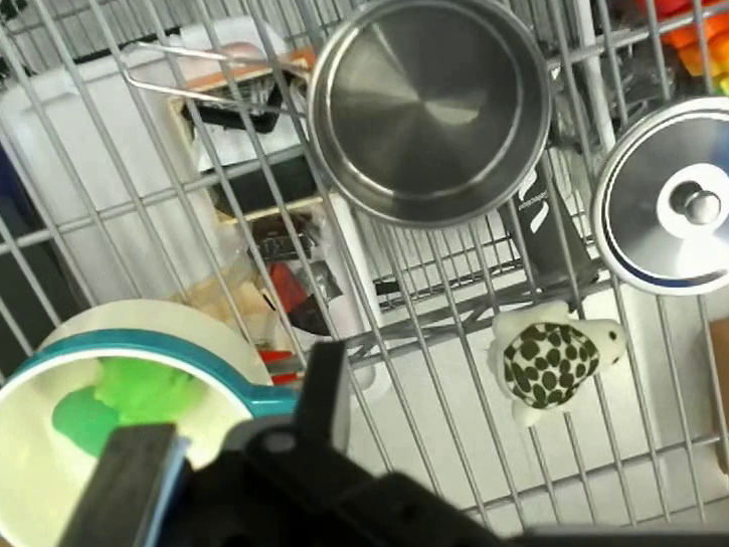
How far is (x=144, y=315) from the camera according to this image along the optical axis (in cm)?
32.9

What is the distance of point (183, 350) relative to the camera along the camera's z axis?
307 mm

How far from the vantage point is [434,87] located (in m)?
0.32

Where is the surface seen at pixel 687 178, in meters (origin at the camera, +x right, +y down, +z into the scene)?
(0.153, -0.045, 0.340)

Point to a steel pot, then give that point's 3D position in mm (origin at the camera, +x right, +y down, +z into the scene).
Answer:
(429,106), at (29, -73, 320)

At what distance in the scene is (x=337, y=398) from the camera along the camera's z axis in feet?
0.43

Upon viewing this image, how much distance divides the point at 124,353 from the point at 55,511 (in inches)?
4.20

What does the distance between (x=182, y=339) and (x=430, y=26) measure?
0.17 meters

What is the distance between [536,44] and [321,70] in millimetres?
89

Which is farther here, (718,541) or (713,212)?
(713,212)

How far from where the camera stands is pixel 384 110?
321 millimetres

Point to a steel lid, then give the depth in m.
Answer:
(692, 197), 0.341 m

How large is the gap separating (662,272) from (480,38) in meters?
0.15

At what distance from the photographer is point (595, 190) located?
0.34 meters

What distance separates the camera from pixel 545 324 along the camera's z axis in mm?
351

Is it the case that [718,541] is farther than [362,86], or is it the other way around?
[362,86]

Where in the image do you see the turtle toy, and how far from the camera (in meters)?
(550, 366), 0.352 meters

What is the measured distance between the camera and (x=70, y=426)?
0.34 meters

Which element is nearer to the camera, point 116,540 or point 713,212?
point 116,540

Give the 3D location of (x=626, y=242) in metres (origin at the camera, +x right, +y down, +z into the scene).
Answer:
(0.128, -0.015, 0.352)
